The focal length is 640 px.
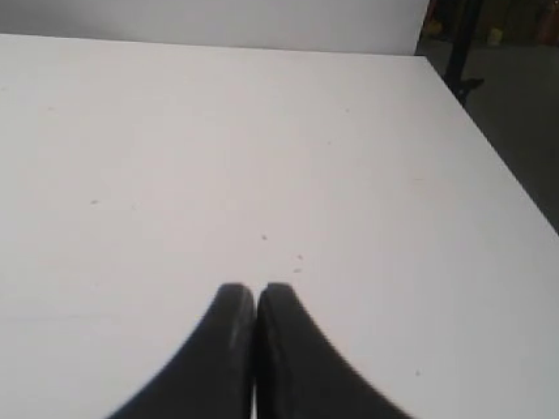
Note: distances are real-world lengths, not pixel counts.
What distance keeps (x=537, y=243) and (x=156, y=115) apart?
1.047 feet

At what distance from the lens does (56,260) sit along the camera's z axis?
38.6cm

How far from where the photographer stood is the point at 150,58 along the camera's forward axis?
65.4 centimetres

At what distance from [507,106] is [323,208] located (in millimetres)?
2370

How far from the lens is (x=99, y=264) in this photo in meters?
0.39

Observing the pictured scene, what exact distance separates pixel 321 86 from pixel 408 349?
347 millimetres

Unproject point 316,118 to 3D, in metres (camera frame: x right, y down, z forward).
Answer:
(0.034, -0.084, 0.589)

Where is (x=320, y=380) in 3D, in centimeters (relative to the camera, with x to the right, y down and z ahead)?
(0.5, 2.1, 8.2)

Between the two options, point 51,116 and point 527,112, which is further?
point 527,112

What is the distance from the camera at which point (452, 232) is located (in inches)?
18.40

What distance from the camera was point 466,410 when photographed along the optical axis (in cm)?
33.8

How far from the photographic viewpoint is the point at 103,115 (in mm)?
541

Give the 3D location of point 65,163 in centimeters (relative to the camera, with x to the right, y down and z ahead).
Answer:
(-15.9, -3.4, 47.2)

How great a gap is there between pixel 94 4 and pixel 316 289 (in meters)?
0.45

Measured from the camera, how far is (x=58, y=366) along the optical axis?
32.3 centimetres

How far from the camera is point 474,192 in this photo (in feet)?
1.70

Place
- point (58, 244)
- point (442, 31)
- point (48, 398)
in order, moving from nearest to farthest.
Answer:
point (48, 398) < point (58, 244) < point (442, 31)

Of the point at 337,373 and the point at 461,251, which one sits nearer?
the point at 337,373

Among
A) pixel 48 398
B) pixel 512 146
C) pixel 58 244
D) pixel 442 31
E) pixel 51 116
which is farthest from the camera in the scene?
pixel 442 31

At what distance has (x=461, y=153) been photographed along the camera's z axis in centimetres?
56.8

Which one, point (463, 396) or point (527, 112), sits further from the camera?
point (527, 112)

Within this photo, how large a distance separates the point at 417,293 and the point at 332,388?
0.34 meters
